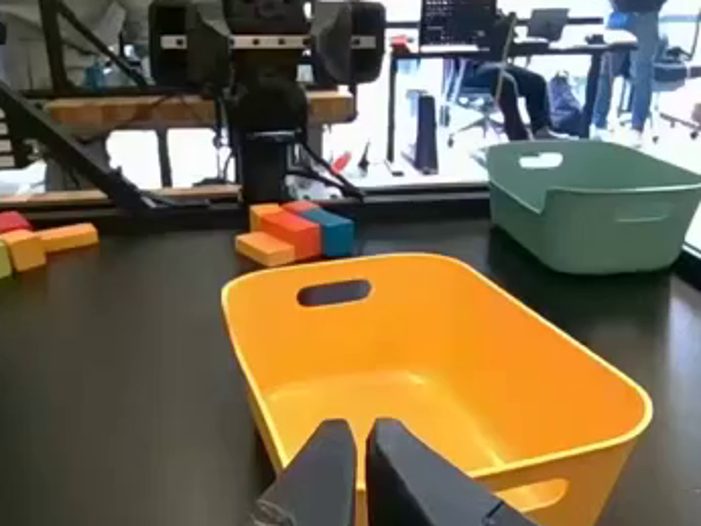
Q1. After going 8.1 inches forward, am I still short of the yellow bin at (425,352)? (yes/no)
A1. yes

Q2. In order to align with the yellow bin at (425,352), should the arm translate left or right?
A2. right

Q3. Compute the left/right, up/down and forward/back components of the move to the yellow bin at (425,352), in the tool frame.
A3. right 2.4 inches; down 3.8 inches; forward 11.7 inches

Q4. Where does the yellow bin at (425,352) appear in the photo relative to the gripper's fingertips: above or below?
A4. above

